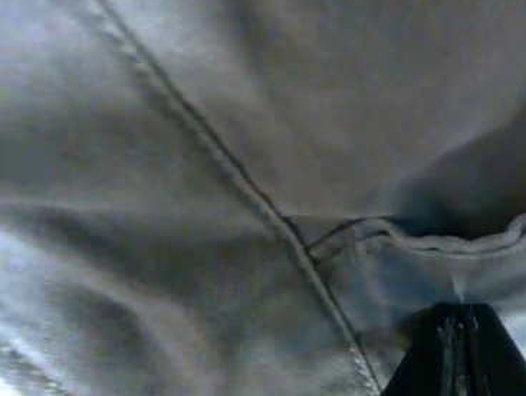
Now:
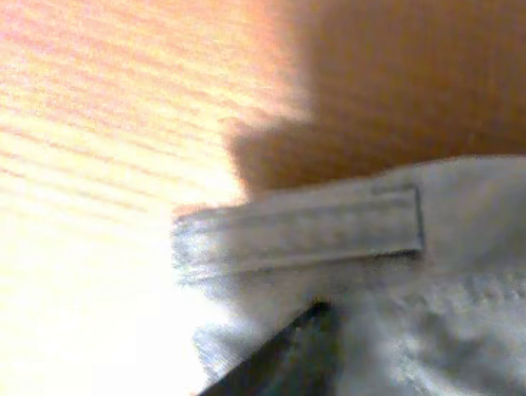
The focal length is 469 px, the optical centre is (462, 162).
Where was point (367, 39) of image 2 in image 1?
out of view
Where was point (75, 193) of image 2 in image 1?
out of view
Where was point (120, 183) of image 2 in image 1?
out of view
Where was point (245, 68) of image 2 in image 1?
out of view
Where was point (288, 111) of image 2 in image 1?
out of view
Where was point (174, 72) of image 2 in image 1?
out of view
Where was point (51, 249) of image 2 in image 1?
out of view
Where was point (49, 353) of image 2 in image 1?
out of view
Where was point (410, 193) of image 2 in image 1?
moved
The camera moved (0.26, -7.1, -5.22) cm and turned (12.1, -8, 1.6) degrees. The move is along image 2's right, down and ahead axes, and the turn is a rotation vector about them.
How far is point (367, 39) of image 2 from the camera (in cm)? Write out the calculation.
In image 1: out of view, so can't triangulate
Depth by eye ≈ 10.4 cm
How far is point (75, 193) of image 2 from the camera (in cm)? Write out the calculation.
In image 1: out of view, so can't triangulate
Depth by eye ≈ 11.0 cm
